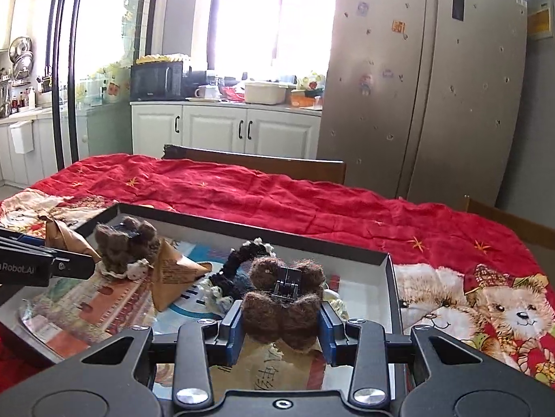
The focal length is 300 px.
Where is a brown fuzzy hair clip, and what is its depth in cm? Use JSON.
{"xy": [269, 320], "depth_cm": 12.7}
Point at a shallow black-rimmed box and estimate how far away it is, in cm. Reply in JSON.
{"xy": [368, 291], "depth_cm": 28.1}
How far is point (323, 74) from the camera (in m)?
1.704
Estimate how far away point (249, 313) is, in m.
0.127
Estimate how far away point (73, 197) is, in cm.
41.5
